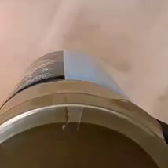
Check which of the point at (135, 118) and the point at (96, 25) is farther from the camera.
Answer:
The point at (96, 25).
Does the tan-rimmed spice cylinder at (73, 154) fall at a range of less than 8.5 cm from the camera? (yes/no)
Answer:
Yes.
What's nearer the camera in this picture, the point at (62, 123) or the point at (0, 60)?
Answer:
The point at (62, 123).
